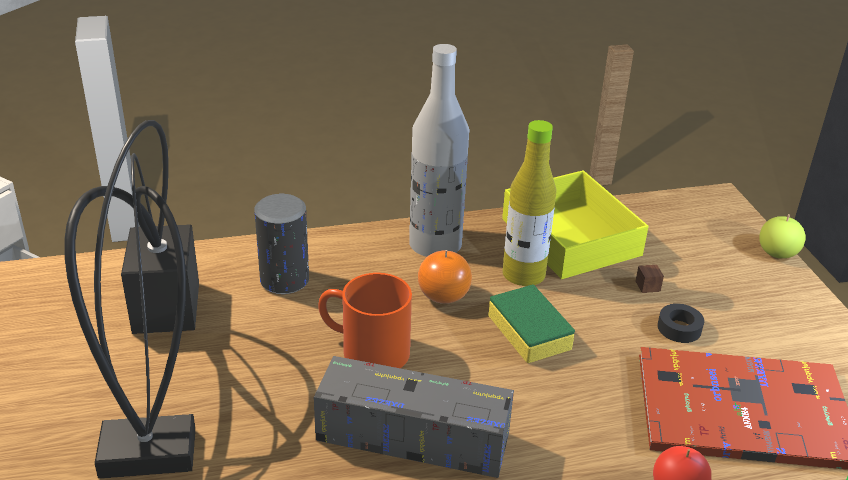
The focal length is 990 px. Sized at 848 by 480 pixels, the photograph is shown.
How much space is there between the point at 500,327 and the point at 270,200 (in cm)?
33.9

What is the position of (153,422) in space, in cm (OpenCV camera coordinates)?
(-29.0, 19.6, 105.7)

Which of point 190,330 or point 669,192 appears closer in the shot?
point 190,330

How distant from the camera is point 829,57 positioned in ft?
13.97

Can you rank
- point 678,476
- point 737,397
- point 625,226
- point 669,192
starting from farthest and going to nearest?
point 669,192 > point 625,226 > point 737,397 > point 678,476

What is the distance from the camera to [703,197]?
154.4cm

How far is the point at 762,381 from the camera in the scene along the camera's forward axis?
1184 mm

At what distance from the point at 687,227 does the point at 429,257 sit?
43.1 cm

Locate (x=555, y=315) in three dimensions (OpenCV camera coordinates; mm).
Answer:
(166, 95, 1243)

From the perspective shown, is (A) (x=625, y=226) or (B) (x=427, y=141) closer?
(B) (x=427, y=141)

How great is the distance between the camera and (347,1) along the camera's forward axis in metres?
4.60

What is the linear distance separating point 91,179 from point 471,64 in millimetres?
1623

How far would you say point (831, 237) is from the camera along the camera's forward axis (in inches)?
115.69

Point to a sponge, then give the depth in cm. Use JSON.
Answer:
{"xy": [531, 323], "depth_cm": 122.8}

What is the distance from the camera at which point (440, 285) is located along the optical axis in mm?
1267

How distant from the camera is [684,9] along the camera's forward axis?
4653 millimetres

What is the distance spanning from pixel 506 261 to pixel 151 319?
0.47 metres

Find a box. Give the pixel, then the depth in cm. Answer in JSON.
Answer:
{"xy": [413, 415], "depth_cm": 104.3}

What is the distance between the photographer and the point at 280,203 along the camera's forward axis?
4.169 feet
